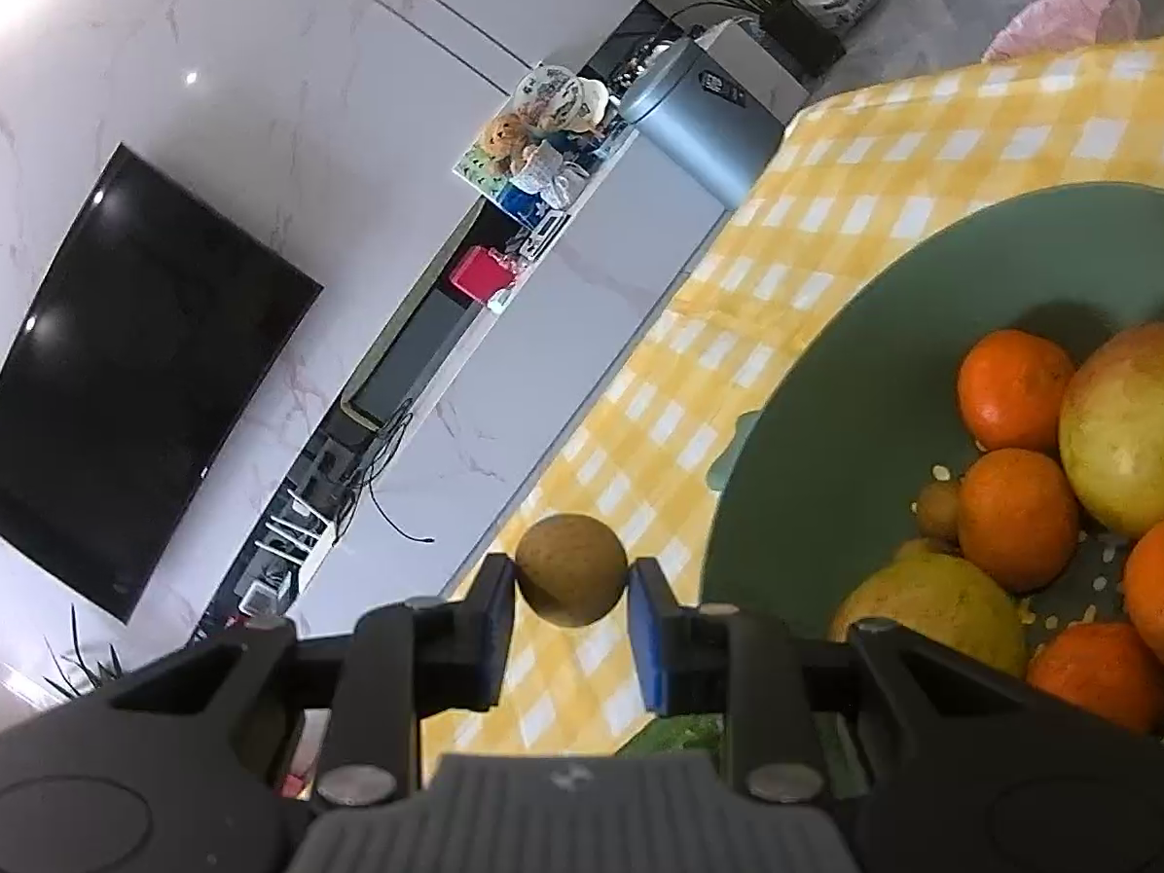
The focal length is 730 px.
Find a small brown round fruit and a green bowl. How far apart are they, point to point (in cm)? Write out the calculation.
Small brown round fruit: at (570, 561), depth: about 12.6 cm
Green bowl: at (835, 459), depth: about 25.5 cm
Gap in the image plane: about 9.7 cm
Depth gap = 25.5 - 12.6 = 12.9 cm
Distance = sqrt(gap in the image plane^2 + depth gap^2) = sqrt(9.7^2 + 12.9^2) = 16.1 cm
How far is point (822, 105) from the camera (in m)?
0.591
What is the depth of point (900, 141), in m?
0.433
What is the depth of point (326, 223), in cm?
178.9
